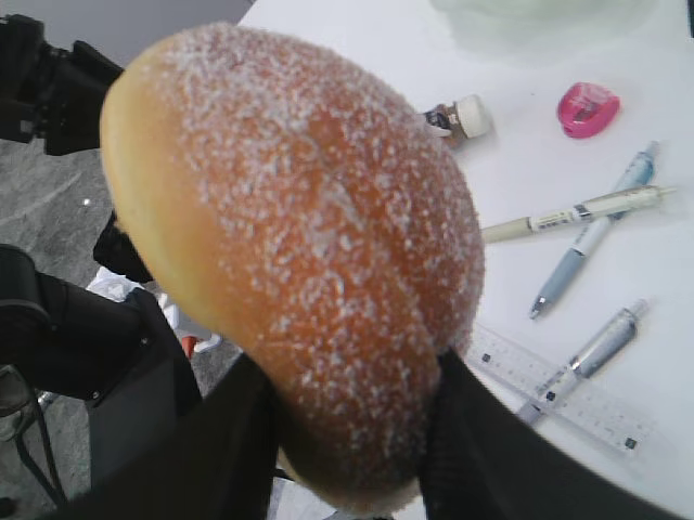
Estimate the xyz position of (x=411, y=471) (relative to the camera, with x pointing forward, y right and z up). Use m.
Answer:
(0.097, 0.011, -0.042)

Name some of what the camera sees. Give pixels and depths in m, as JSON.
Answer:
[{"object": "sugared bread", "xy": [304, 226], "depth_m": 0.084}]

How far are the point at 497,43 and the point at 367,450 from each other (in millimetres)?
478

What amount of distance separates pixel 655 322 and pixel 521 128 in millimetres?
187

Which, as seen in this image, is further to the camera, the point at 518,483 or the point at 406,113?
the point at 406,113

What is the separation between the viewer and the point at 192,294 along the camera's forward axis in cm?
9.1

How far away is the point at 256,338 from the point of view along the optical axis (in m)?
0.088

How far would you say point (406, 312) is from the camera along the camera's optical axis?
0.288 ft

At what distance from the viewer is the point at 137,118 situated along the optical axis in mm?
91

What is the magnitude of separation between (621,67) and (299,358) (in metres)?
0.425

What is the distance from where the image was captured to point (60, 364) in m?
0.484

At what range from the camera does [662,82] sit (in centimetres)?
39.4

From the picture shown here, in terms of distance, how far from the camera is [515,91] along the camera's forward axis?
18.16 inches

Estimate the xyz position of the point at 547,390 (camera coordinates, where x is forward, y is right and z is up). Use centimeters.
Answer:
(34.1, 12.6, -9.6)

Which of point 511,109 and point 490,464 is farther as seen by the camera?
point 511,109

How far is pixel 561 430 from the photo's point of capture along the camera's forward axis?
1.109 feet

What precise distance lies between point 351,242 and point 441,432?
0.034 m

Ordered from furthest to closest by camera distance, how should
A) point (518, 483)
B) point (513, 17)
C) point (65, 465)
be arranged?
1. point (65, 465)
2. point (513, 17)
3. point (518, 483)
